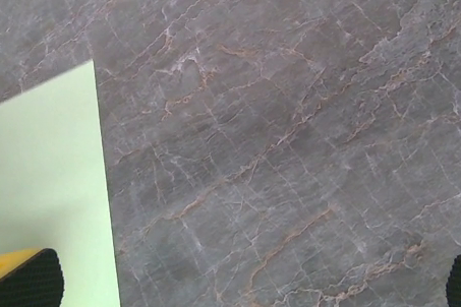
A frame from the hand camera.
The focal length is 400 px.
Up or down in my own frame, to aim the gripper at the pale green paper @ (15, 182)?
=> Move the gripper down.
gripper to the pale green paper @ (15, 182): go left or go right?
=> Confirmed: left.
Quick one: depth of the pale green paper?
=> I'd estimate 0.295 metres.
